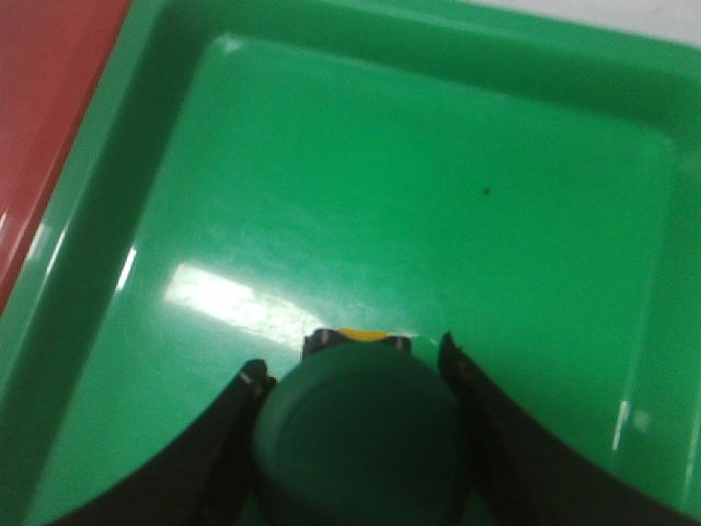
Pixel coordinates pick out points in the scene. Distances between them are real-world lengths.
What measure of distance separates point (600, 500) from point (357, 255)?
0.565 ft

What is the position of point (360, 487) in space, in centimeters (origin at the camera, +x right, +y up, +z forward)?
(0.2, -3.6, 8.3)

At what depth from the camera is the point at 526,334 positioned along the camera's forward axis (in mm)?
219

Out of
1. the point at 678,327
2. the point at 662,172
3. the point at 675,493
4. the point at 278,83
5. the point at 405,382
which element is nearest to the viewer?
the point at 405,382

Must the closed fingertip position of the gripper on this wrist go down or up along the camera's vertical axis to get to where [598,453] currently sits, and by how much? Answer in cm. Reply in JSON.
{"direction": "down", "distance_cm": 4.5}

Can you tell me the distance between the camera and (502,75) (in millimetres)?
231

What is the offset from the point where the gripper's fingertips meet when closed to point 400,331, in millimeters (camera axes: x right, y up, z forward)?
(19, -2, 108)

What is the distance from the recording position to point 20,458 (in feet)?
0.691

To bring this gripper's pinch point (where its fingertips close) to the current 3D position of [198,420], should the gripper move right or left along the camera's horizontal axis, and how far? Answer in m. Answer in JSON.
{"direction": "left", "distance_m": 0.027}

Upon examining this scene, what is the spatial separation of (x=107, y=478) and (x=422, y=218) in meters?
0.167

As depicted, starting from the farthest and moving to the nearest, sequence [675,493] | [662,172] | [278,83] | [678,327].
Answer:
[278,83], [662,172], [678,327], [675,493]

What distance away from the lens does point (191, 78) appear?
10.05 inches

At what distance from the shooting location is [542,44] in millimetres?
214

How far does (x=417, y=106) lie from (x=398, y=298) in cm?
8.8

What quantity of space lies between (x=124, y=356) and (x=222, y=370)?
4.2cm

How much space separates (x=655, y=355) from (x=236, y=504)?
0.593 feet

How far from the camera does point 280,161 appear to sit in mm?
245

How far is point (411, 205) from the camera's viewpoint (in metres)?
0.235

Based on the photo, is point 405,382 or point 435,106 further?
point 435,106

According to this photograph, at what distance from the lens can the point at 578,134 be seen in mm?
236

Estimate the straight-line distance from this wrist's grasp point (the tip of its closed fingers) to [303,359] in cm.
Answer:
2.2

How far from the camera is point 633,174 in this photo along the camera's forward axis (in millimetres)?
230

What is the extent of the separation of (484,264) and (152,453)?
15.6 centimetres

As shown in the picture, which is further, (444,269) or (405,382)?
(444,269)

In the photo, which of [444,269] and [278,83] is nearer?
[444,269]

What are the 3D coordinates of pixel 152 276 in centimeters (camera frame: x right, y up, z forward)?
(-8.5, -1.1, 23.6)

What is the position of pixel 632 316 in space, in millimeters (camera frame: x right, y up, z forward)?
(114, -26, 217)
